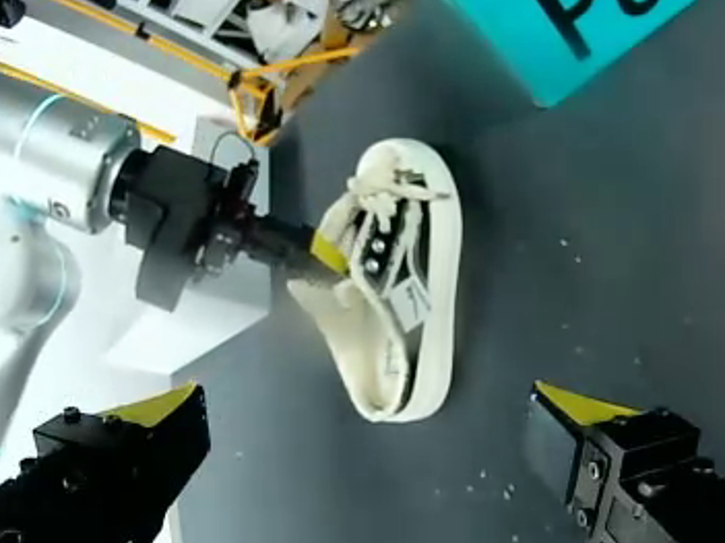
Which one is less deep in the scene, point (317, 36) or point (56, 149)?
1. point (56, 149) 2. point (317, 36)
1
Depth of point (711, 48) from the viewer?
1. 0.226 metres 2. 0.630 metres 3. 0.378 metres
1
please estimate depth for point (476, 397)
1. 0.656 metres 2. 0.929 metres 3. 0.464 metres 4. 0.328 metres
4
